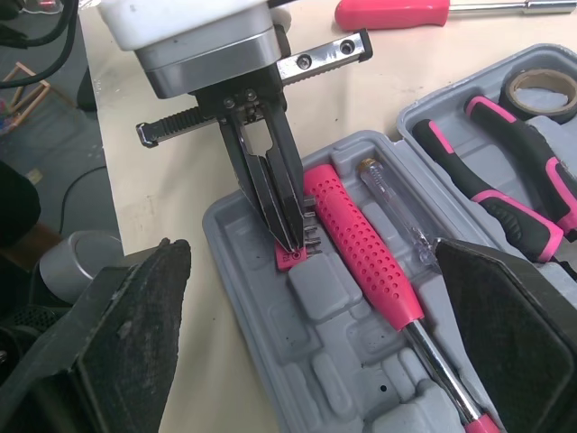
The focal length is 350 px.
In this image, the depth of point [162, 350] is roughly 0.075 m.
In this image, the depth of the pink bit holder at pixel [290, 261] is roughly 0.185 m.
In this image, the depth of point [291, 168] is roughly 0.166 m.
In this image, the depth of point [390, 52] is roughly 0.269 m.
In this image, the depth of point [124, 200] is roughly 0.245 m.
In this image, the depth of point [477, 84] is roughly 0.220 m.
